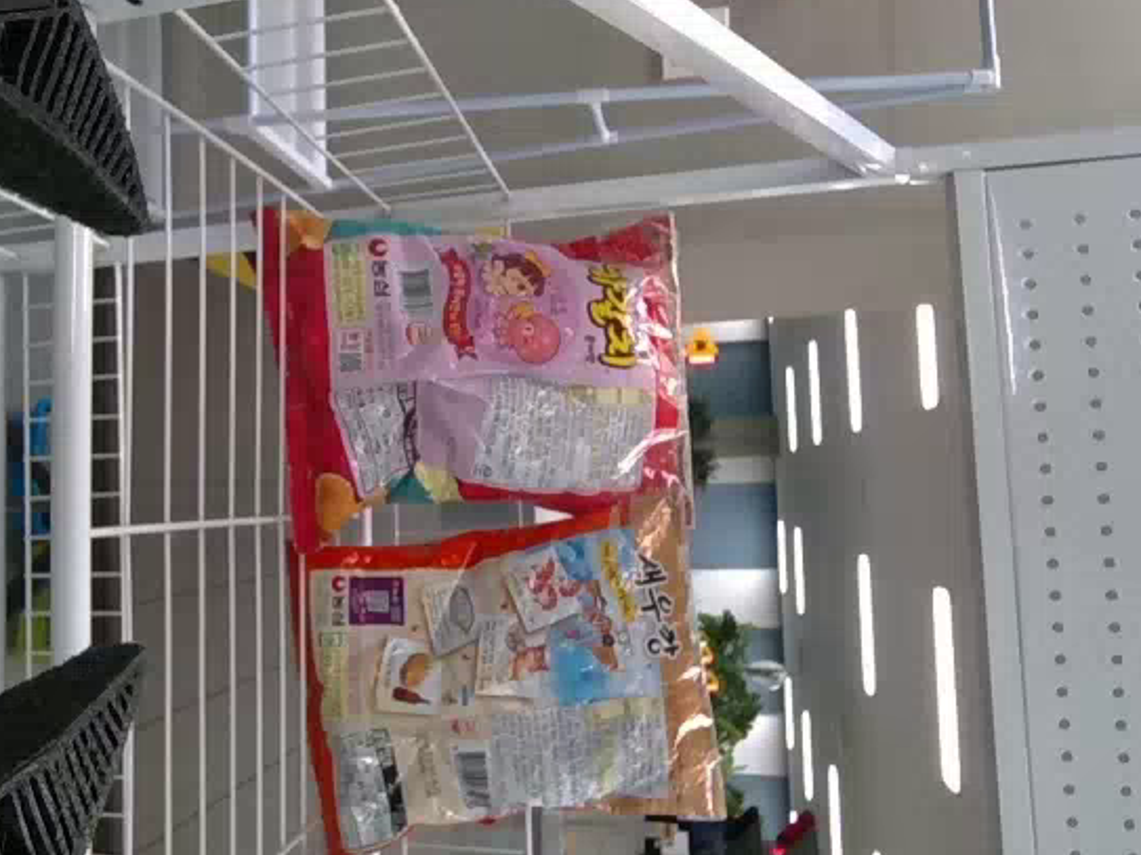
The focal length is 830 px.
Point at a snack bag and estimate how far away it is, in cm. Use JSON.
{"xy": [448, 713], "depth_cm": 40.8}
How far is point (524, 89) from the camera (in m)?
1.537
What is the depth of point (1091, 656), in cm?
40.6
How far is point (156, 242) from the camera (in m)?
0.527
